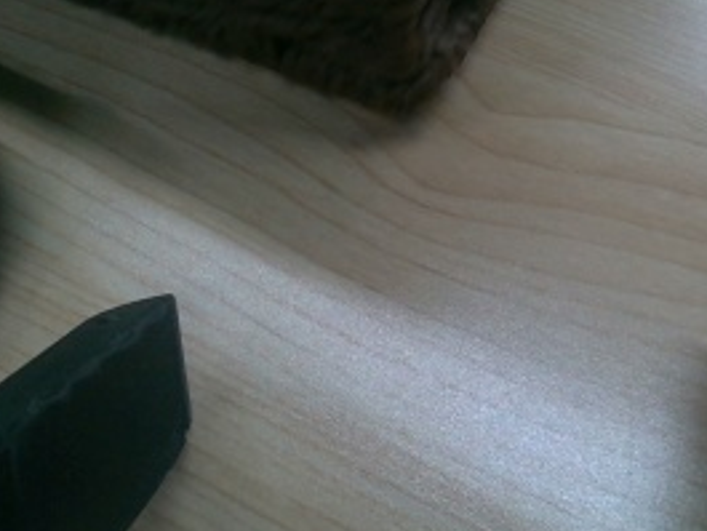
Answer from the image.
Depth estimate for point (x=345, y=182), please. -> Point (x=345, y=182) sits about 0.121 m away.
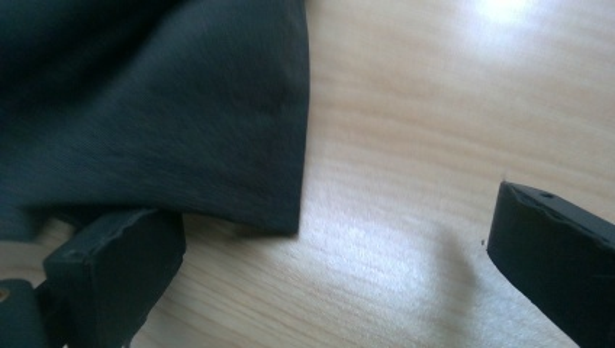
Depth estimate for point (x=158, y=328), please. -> Point (x=158, y=328) sits about 0.104 m away.
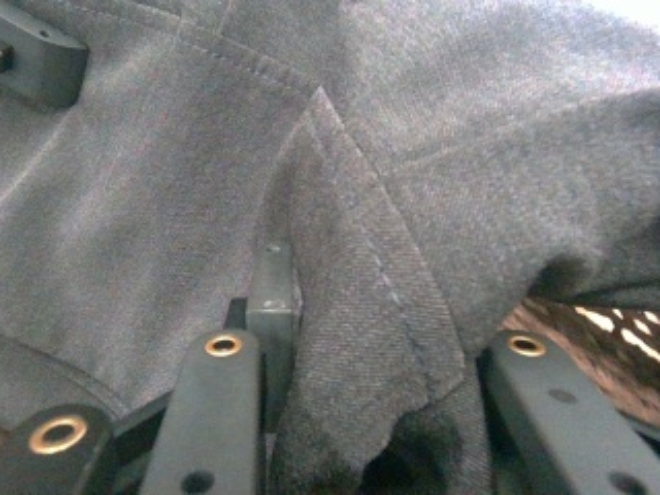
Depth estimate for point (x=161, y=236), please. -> Point (x=161, y=236) sits about 0.141 m away.
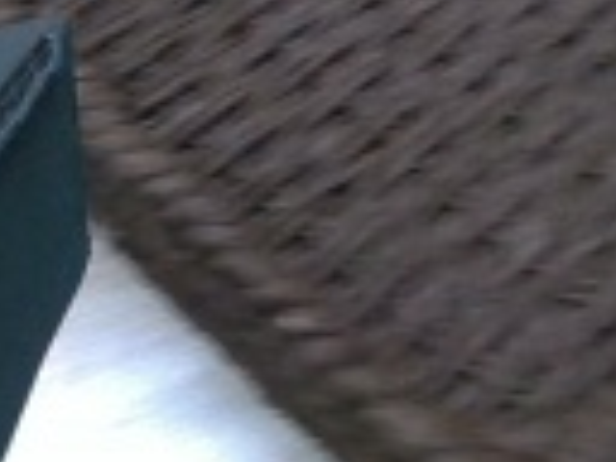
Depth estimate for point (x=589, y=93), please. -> Point (x=589, y=93) sits about 0.241 m away.
